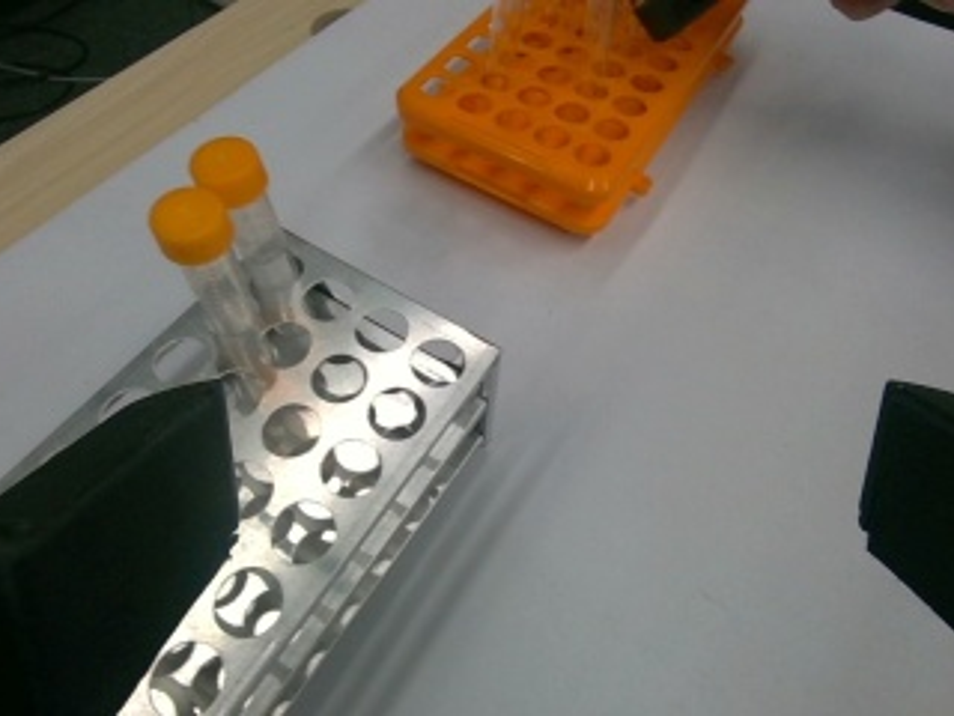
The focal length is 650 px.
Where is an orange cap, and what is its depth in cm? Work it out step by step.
Position in the image: (192, 231)
Endpoints: (178, 188), (202, 259)
Size in pixels = √((202 - 178)² + (259 - 188)²) = 75 px
Physical size ≈ 2.1 cm
Depth = focal length · physical size / size in pixels = 650 · 2.1 / 75 = 18.2 cm
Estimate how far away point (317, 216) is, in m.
0.348
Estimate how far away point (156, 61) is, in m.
0.441
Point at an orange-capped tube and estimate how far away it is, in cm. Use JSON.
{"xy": [228, 165], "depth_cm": 19.0}
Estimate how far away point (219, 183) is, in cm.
18.9
